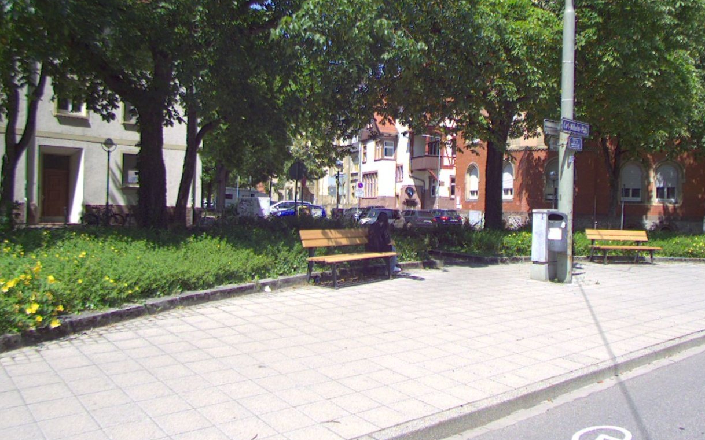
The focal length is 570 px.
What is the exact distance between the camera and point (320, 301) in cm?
750

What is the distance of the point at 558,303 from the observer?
840 centimetres

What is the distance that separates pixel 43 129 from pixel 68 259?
71.1 ft

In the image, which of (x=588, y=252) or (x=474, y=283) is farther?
(x=588, y=252)

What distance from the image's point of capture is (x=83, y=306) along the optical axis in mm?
5848

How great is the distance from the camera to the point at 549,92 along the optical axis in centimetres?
1731

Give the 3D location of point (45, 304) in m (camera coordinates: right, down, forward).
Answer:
(-2.77, 0.73, 5.15)

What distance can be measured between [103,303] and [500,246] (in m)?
10.5

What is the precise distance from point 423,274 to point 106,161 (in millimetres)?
21057

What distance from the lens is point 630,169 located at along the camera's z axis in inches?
1421

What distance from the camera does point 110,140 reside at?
27.0m

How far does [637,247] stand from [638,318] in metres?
8.93

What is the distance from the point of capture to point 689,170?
35.2 metres

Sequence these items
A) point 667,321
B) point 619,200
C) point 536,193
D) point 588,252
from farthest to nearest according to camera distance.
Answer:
point 536,193 > point 619,200 > point 588,252 > point 667,321

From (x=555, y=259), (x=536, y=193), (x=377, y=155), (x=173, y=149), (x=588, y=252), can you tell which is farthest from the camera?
(x=377, y=155)

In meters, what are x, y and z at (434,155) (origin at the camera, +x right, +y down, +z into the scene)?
(7.82, -5.89, 54.74)

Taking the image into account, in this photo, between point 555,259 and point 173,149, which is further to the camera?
point 173,149

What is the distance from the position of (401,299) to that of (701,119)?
1663 cm

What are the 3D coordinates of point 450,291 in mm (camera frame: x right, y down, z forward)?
(1506, 1056, 8890)

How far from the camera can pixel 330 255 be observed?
8.63 metres

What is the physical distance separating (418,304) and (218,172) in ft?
154

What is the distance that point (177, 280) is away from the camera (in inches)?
279

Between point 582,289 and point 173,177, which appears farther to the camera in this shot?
point 173,177
